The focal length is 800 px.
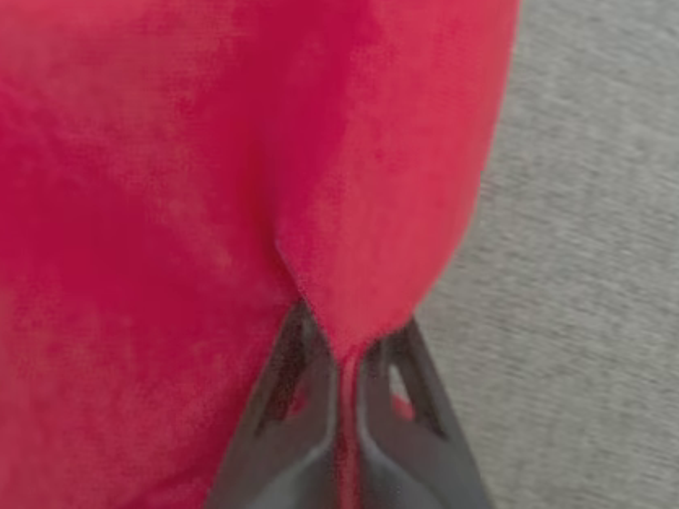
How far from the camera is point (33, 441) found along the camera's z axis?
123mm

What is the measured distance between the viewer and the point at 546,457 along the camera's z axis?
139 mm

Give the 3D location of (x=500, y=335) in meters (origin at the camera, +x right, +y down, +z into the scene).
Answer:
(0.029, 0.014, 0.141)

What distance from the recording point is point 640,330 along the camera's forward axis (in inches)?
5.72

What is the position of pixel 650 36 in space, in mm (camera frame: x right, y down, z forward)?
(61, -43, 155)

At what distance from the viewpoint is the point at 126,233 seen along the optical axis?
4.95 inches

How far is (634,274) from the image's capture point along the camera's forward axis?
0.15m

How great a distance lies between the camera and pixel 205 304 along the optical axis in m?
0.13

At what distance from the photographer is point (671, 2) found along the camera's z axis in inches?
6.19

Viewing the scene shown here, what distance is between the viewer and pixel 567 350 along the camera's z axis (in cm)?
14.2

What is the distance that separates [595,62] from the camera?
0.498 feet
